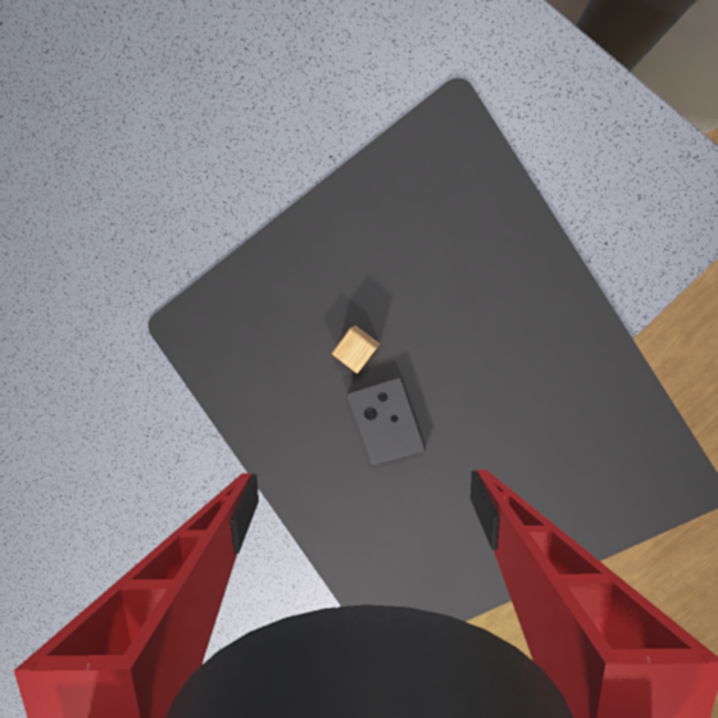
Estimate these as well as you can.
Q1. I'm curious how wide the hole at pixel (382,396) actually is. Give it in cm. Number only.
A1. 0.9

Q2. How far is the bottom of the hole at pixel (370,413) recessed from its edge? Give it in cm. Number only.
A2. 0.7

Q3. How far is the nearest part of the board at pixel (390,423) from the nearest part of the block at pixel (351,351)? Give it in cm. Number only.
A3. 1.7

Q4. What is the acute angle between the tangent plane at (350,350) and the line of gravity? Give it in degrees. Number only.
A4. 90

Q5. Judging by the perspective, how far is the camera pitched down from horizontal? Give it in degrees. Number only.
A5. 76

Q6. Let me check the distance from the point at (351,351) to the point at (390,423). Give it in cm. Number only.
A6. 7.5

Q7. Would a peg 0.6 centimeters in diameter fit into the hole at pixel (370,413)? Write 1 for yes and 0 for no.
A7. 1

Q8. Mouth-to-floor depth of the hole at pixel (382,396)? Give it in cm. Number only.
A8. 0.5

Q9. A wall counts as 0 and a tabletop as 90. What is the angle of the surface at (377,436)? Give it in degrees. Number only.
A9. 90

